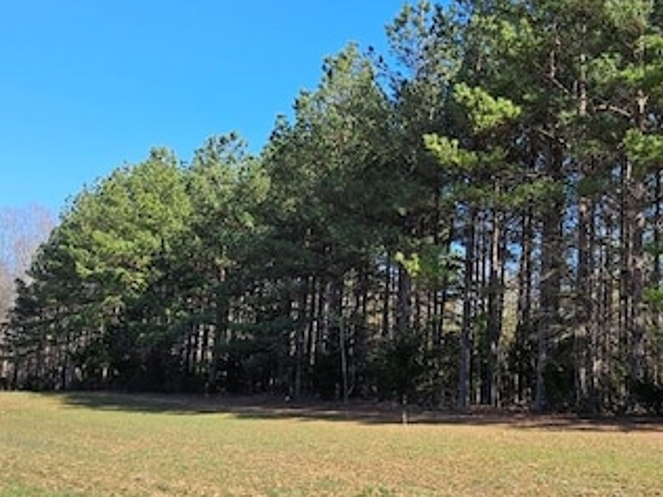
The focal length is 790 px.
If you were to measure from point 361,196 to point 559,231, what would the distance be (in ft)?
24.6

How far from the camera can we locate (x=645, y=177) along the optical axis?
24.0 metres

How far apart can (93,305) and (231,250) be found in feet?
44.6

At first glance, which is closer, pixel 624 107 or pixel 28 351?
pixel 624 107

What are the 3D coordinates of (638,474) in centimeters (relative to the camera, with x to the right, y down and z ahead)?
(416, 309, 1040)

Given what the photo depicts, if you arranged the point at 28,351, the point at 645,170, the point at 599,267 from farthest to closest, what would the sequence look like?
1. the point at 28,351
2. the point at 599,267
3. the point at 645,170

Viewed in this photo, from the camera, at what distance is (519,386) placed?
29889mm

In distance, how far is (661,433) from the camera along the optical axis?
16.9 metres

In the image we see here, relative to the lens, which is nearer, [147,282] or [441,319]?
[441,319]

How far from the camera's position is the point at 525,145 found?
87.2ft

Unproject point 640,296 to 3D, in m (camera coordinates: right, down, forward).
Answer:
(8.67, 1.37, 21.40)

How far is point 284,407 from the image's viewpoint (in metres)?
32.9

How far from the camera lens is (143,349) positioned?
5048 centimetres

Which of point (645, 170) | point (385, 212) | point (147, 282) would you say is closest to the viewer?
point (645, 170)

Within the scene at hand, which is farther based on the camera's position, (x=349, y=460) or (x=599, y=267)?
(x=599, y=267)

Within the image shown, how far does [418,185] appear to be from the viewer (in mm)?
27128

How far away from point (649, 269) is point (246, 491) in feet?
64.8

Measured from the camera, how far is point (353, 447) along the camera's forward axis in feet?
51.3

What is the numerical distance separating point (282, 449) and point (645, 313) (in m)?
13.4

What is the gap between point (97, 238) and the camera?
156 ft

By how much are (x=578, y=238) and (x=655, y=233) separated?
8.10ft

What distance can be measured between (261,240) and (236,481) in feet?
86.3

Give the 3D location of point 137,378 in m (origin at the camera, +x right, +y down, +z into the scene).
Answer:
(-12.04, 8.18, 53.00)
